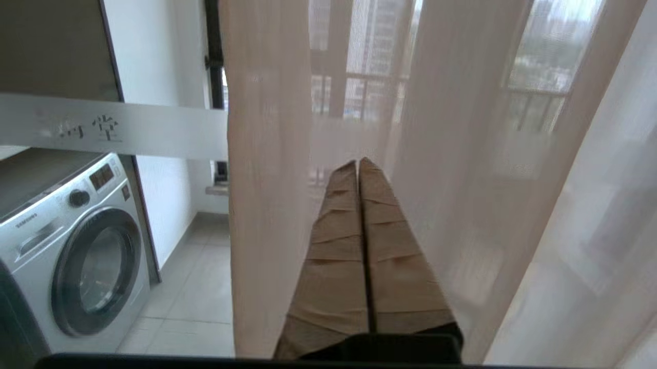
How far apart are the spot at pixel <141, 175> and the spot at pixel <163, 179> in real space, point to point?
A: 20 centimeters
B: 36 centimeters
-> A
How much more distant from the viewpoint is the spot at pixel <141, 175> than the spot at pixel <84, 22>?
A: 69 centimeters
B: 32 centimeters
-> B
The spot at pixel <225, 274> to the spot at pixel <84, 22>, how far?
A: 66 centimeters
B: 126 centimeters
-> B
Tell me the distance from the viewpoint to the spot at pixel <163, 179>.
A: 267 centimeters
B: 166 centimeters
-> B
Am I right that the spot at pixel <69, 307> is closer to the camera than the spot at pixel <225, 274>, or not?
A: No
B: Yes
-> B
